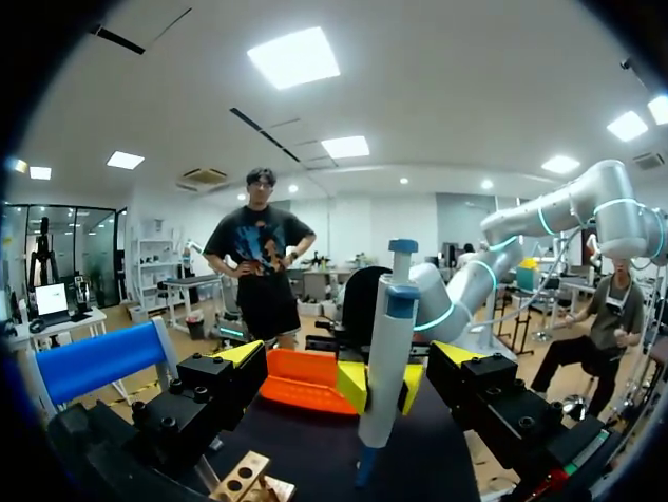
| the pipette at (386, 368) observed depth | 0.1 meters |
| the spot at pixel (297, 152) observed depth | 3.2 meters |
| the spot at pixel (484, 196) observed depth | 4.6 meters |
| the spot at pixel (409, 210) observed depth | 5.1 meters |
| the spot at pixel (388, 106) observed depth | 1.9 meters |
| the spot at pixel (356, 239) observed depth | 5.3 meters |
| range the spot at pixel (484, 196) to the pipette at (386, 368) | 6.1 meters |
